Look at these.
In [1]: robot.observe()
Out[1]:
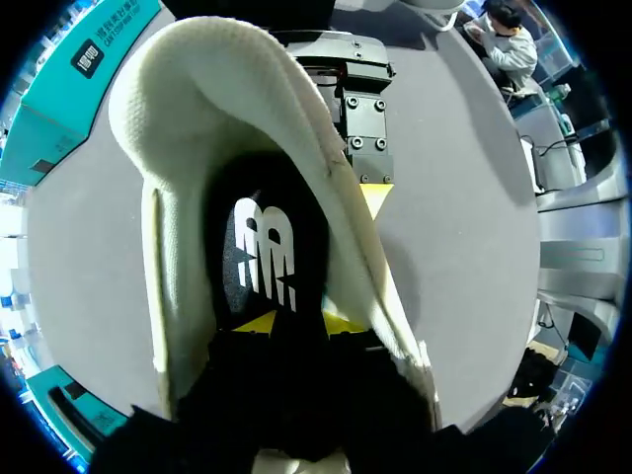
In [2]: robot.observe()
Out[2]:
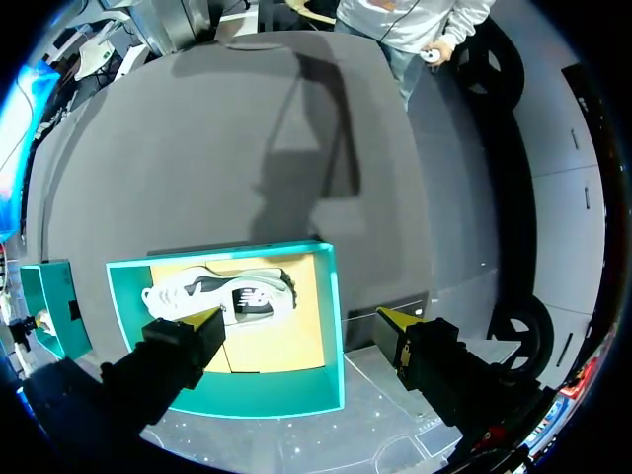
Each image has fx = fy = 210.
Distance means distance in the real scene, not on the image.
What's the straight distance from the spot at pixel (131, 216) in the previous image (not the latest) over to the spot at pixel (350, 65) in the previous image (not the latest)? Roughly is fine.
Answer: Roughly 19 centimeters.
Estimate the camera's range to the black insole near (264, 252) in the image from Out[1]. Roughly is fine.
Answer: Roughly 10 centimeters.
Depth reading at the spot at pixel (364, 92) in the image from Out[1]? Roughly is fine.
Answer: Roughly 8 centimeters.
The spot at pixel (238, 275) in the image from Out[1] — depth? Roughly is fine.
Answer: Roughly 10 centimeters.
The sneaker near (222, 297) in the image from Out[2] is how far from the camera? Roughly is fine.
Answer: Roughly 29 centimeters.
